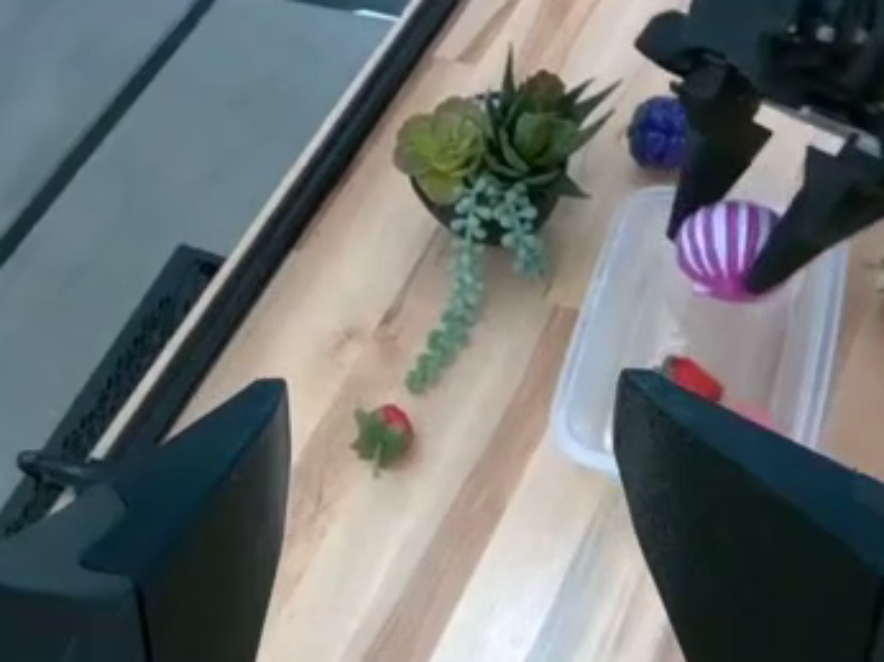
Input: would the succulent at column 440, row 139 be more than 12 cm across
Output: No
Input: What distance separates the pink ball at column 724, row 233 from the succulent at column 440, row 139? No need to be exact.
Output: About 19 cm apart.
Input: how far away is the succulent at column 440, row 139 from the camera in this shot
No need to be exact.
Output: Roughly 52 cm.
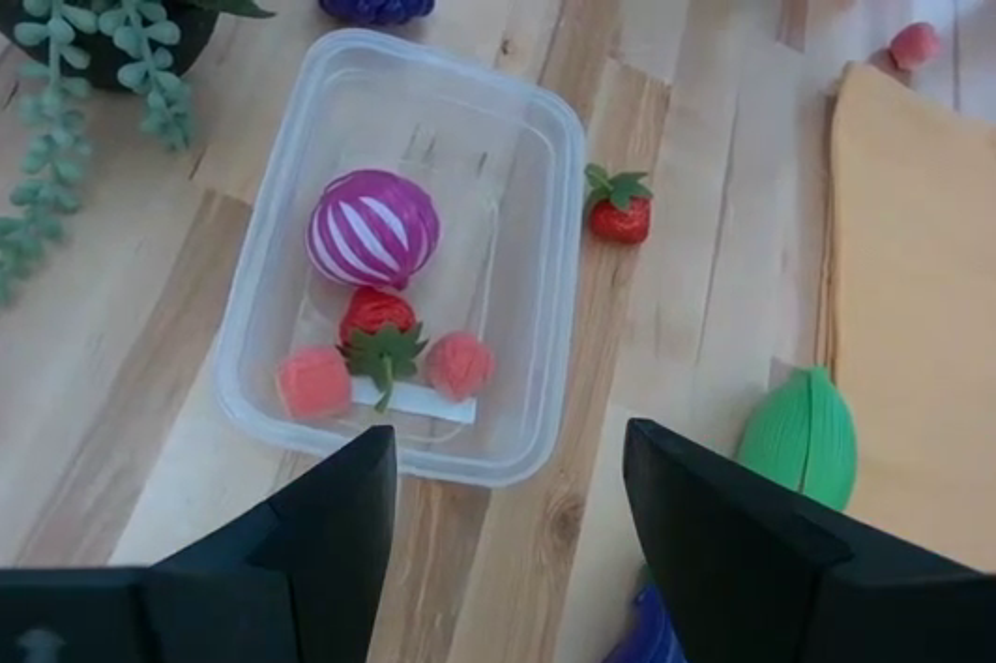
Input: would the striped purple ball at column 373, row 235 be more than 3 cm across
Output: Yes
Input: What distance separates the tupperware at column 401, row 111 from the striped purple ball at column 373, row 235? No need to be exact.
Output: About 11 cm apart.
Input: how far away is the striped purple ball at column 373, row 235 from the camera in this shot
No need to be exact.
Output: Roughly 23 cm.
